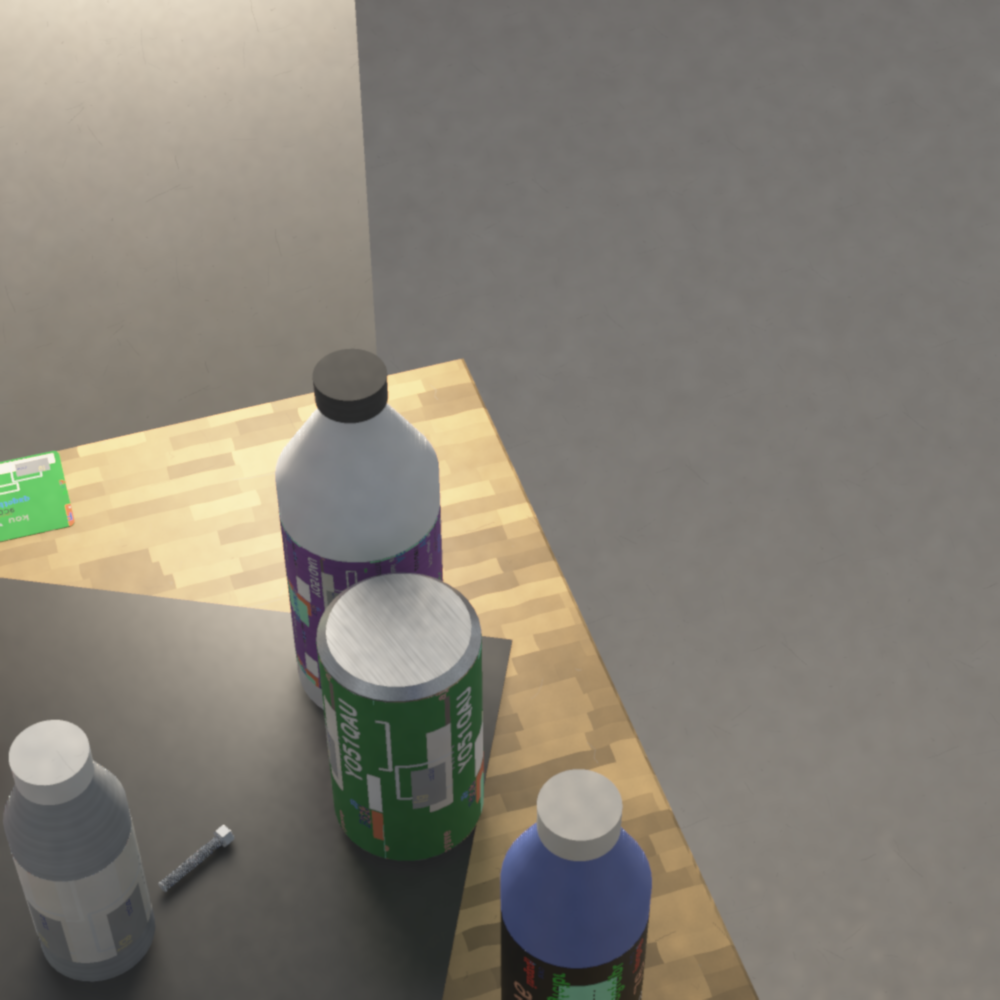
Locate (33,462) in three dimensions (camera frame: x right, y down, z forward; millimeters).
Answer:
(-238, -19, 1059)

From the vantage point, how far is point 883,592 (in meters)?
2.205

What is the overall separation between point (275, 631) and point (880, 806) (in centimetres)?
116.5

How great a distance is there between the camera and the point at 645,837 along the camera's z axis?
2.975 feet

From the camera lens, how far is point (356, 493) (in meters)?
0.847

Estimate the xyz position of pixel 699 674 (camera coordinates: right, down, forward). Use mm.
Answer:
(205, 179, 2131)

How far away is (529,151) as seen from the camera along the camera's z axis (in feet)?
8.906

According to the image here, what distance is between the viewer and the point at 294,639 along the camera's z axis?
0.943m

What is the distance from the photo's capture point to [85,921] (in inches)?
32.47

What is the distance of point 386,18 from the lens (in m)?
2.918

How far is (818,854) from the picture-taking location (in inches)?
78.11

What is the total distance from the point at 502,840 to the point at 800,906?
3.613ft

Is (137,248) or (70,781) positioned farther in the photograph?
(137,248)

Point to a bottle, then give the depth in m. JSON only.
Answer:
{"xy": [353, 497], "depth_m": 0.848}

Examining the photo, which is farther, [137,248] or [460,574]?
[137,248]

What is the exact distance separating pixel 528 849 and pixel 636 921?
0.157ft

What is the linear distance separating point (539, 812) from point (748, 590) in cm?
150.1

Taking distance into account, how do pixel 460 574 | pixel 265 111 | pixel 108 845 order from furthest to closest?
pixel 265 111
pixel 460 574
pixel 108 845
